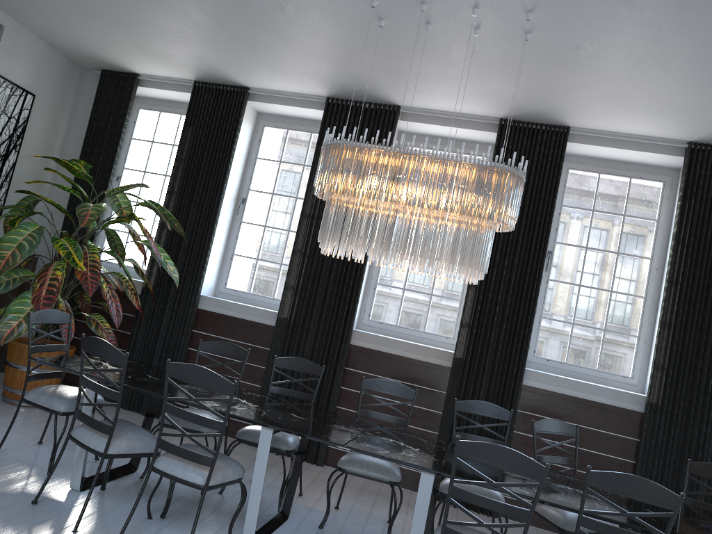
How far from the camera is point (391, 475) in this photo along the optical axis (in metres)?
3.90

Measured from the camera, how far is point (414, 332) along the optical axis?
5.75 meters

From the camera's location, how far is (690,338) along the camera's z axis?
4842 millimetres

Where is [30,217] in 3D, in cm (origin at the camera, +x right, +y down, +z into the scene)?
(-336, -26, 637)

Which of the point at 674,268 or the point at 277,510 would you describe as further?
the point at 674,268

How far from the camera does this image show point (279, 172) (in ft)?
20.8

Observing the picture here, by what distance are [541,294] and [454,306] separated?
785 mm

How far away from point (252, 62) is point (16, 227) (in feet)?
7.85

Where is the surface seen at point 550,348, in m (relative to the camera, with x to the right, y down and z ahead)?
(1.73, 0.94, 5.47)

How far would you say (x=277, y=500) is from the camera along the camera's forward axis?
4252 mm

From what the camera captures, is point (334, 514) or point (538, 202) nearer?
point (334, 514)

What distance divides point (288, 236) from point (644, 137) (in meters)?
3.37

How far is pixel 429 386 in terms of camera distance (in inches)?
209

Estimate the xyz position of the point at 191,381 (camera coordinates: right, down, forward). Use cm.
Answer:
(-82, 70, 309)

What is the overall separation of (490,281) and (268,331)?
208 centimetres

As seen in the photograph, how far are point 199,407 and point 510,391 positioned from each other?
2730 mm

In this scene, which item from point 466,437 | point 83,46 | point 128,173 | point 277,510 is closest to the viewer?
point 277,510

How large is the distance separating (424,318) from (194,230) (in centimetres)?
237

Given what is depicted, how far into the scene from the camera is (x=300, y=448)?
400 cm

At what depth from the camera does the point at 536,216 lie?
17.3 feet

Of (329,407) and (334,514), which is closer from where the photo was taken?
(334,514)

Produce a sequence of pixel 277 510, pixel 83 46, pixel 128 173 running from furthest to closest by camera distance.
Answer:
pixel 128 173 → pixel 83 46 → pixel 277 510

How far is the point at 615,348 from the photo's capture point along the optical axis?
5.34 meters
